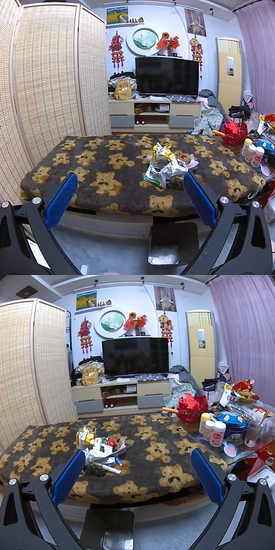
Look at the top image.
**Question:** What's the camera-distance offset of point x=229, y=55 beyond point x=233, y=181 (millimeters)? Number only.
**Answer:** 967

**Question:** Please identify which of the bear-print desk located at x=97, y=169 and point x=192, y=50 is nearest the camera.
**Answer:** bear-print desk located at x=97, y=169

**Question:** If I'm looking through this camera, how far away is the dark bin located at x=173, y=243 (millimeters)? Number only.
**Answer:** 357

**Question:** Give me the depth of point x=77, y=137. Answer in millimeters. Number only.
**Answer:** 825

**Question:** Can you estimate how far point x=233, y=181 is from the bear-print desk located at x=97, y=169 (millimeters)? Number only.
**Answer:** 588

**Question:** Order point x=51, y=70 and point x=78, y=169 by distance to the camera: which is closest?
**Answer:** point x=78, y=169

